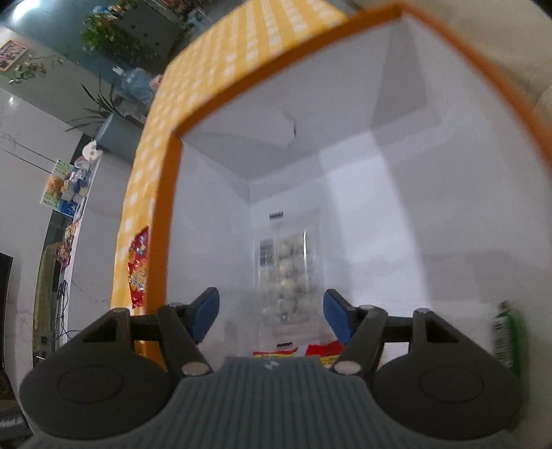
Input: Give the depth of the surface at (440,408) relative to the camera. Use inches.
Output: about 1.5 in
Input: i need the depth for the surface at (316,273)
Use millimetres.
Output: about 210 mm
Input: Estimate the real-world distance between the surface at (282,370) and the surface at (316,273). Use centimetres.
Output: about 15.9 cm
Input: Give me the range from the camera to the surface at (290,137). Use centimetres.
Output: about 22.7 cm
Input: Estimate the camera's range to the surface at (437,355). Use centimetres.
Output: about 5.5 cm
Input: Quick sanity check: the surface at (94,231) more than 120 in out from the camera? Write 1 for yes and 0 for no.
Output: 0
